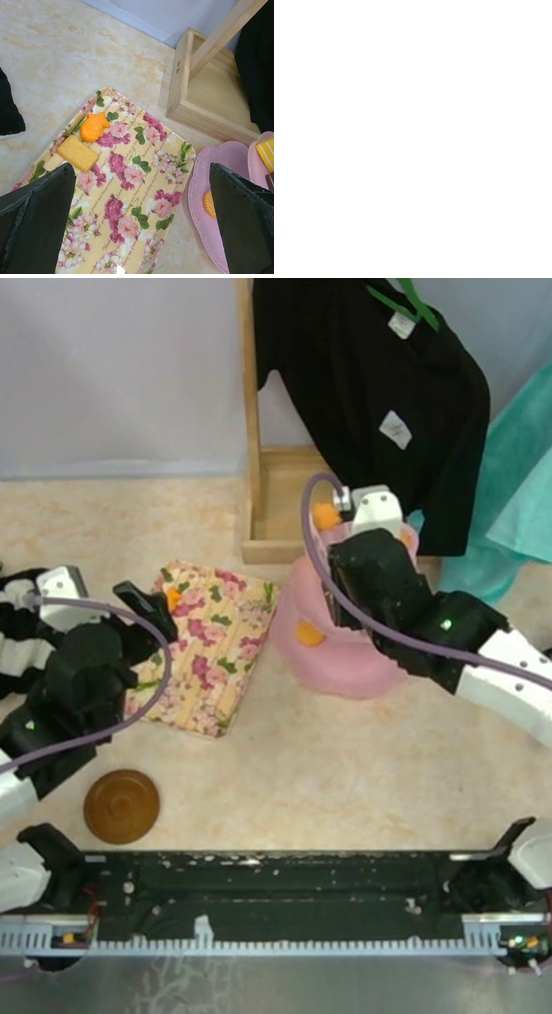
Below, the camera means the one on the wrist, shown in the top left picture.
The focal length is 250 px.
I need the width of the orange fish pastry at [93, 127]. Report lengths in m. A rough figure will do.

About 0.04m

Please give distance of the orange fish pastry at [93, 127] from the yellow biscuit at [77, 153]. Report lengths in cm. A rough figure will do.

About 5cm

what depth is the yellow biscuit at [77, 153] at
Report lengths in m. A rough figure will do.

About 0.37m

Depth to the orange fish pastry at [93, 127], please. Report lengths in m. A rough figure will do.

About 0.39m

